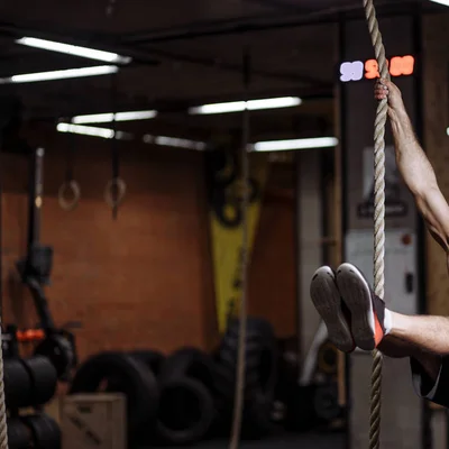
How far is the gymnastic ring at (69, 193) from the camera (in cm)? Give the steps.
Opposite edges: (69, 180), (69, 210)
True span ≈ 27.4 cm
Span in the image = 210 - 180 = 30 px
Focal length ≈ 1140 px
Distance from the camera = focal length × true span / span in the image = 1140 × 27.4 / 30 = 1041.2 cm
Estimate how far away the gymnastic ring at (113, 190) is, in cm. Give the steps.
Opposite edges: (119, 177), (112, 207)
True span ≈ 29.2 cm
Span in the image = √((119 - 112)² + (207 - 177)²) = 31 px
Distance from the camera = focal length × true span / span in the image = 1140 × 29.2 / 31 = 1073.8 cm
